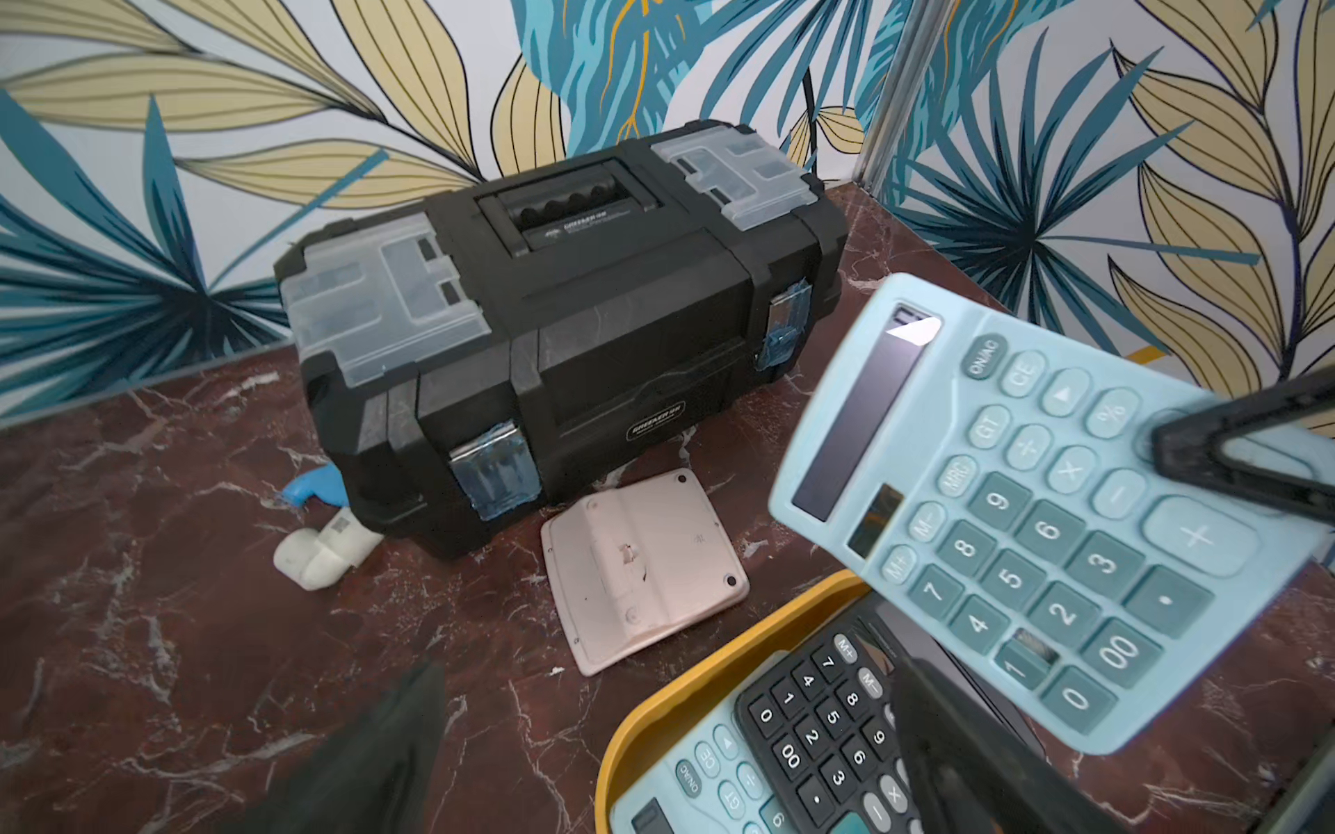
Vertically in the image, from the toolbox at (526,322) to the calculator at (966,473): up or down?
down
Right or left? Which way must the calculator at (966,473) be moved for it to appear horizontally centred in the photo?
left
Keeping the toolbox at (526,322) where it is, which way must the calculator at (966,473) be moved to reach it, right or left?
left
